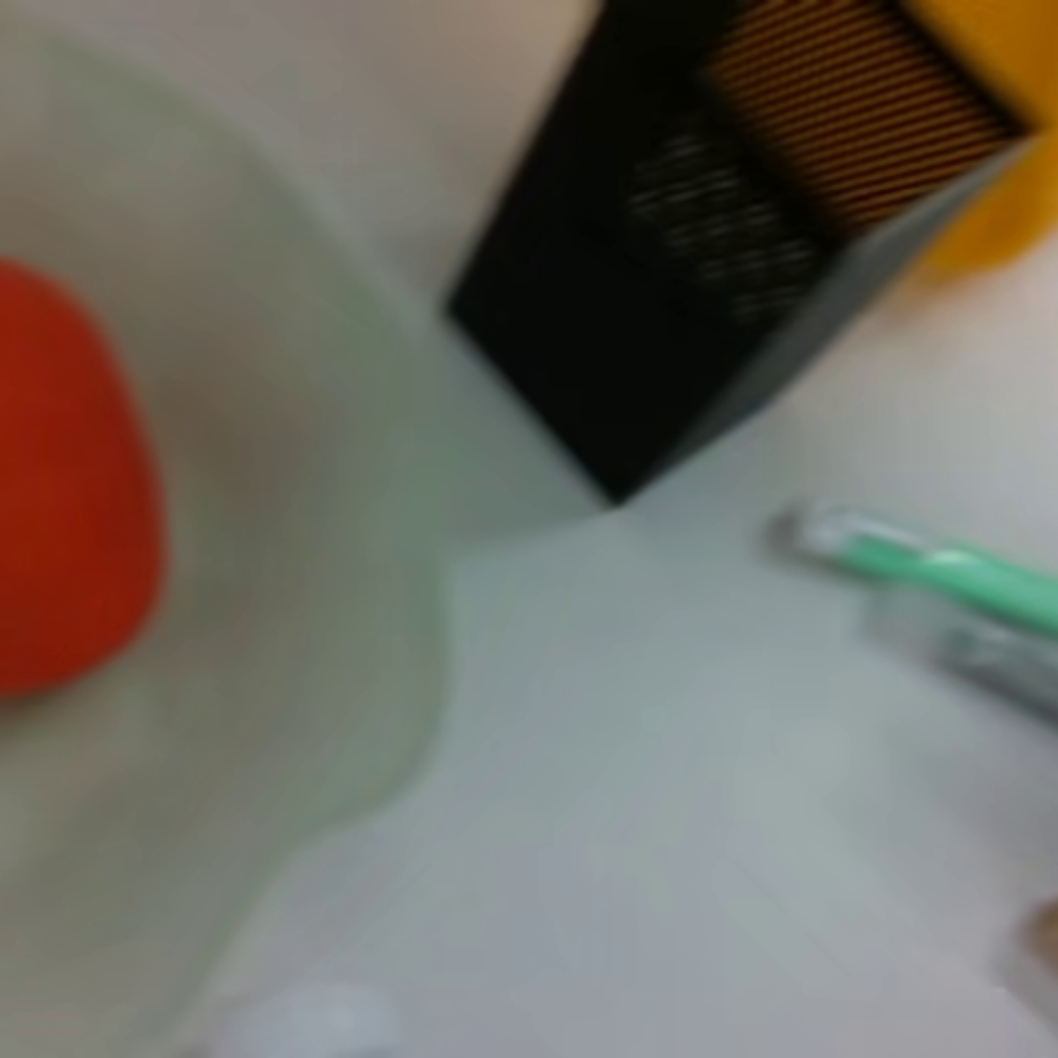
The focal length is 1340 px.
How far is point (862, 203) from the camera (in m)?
0.285
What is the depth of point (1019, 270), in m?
0.437
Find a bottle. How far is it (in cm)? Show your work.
Location: (296, 1023)
Endpoints: (225, 1020), (400, 1020)
Apparent size = 400 − 225 = 175 px
Physical size ≈ 3.5 cm
Depth = focal length × physical size ÷ apparent size = 1340 × 3.5 ÷ 175 = 26.8 cm
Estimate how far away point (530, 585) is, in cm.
32.6
